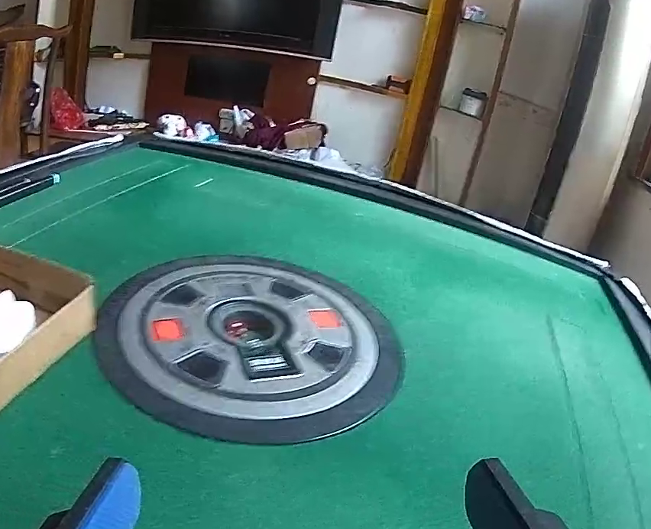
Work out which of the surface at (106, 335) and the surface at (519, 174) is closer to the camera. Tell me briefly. The surface at (106, 335) is nearer the lens.
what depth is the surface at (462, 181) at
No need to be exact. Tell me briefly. 231 cm from the camera.
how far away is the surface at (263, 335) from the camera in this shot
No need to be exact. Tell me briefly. I'd estimate 34 cm.
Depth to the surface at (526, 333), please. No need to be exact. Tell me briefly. Estimated at 43 cm.
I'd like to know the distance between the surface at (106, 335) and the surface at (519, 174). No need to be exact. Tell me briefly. Best guess: 225 cm.
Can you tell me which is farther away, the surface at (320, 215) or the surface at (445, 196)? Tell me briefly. It's the surface at (445, 196).
